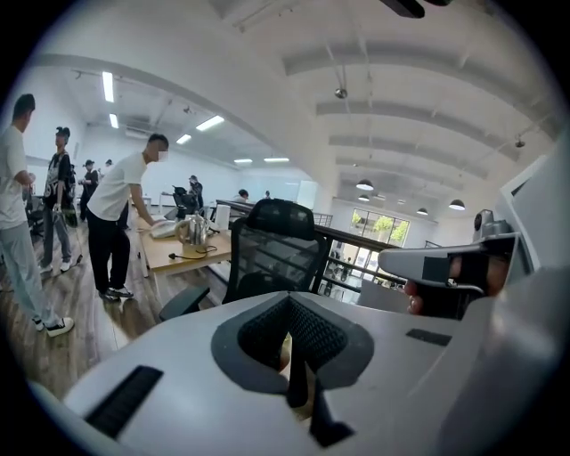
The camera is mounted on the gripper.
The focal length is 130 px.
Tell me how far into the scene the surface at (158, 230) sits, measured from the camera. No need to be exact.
~773 millimetres
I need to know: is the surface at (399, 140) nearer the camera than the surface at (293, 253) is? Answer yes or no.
No
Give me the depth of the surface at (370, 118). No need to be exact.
~2360 millimetres
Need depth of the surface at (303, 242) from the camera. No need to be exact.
~705 millimetres
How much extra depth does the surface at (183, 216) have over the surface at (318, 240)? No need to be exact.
~353 millimetres
